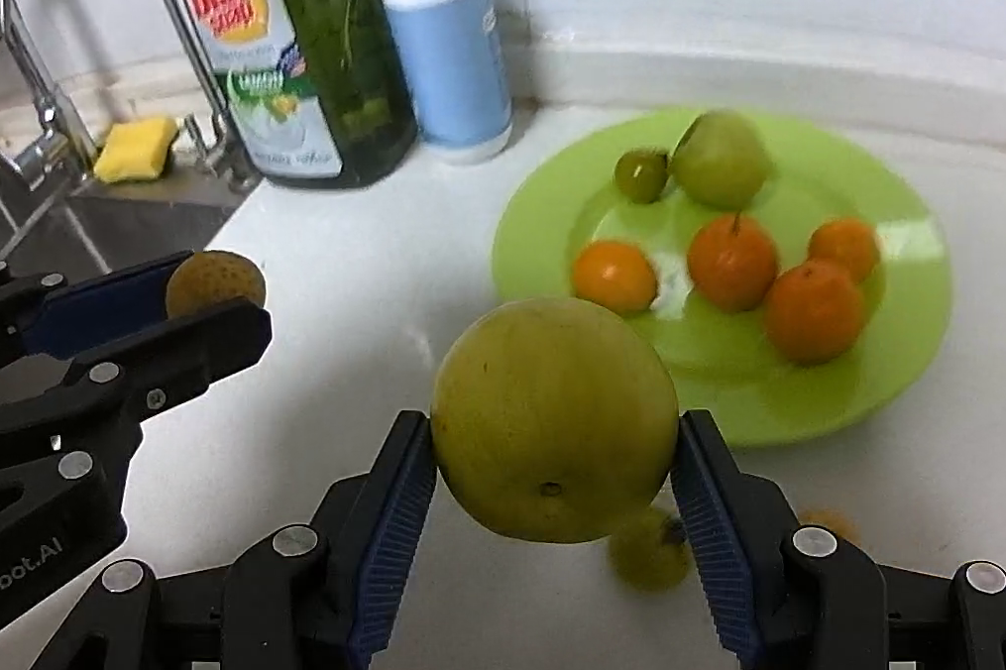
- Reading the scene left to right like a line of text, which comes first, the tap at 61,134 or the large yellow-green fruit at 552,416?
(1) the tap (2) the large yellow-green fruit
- (1)
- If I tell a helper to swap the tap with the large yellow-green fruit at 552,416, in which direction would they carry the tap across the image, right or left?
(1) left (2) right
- (2)
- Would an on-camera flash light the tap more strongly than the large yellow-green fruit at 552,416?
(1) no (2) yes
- (1)
